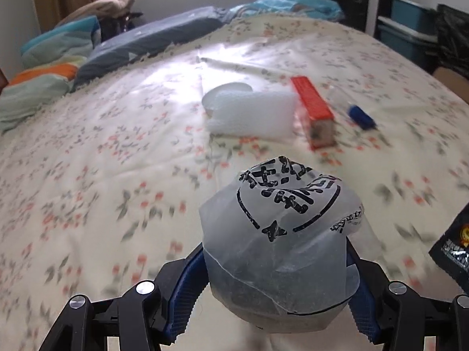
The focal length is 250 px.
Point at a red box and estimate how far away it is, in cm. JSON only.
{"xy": [312, 109], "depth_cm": 29.4}
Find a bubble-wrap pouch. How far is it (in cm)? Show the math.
Location: (249, 113)
Edges: (251, 136), (252, 91)
Span in the image = sqrt((252 - 251)^2 + (136 - 91)^2) = 45 px
Physical span ≈ 6.4 cm
Distance from the camera = focal length * physical span / span in the image = 250 * 6.4 / 45 = 35.6 cm
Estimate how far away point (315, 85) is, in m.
0.42
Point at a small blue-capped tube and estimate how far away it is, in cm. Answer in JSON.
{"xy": [360, 117], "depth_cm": 32.5}
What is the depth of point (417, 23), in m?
0.98
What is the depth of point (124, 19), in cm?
111.9
